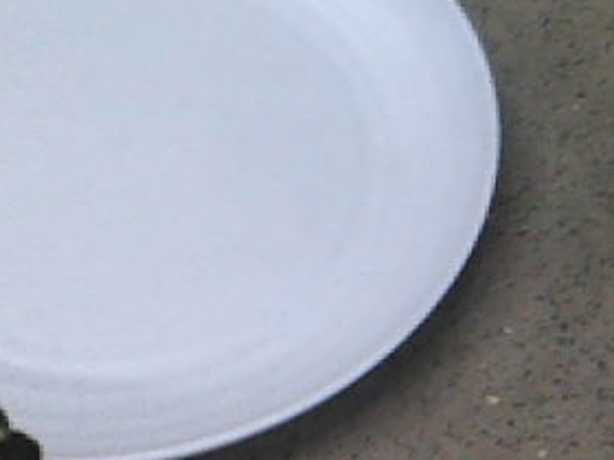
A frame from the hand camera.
pixel column 84, row 369 depth from viewpoint - 292 millimetres
line length pixel column 498, row 88 to pixel column 84, row 369 - 163 millimetres
pixel column 64, row 375 vs pixel column 498, row 88 closest - pixel column 64, row 375
pixel column 371, row 450 depth estimate - 284 millimetres
pixel column 58, row 447 distance from lens - 265 millimetres
depth to pixel column 514, row 338 - 303 millimetres
depth to pixel column 132, row 316 - 301 millimetres
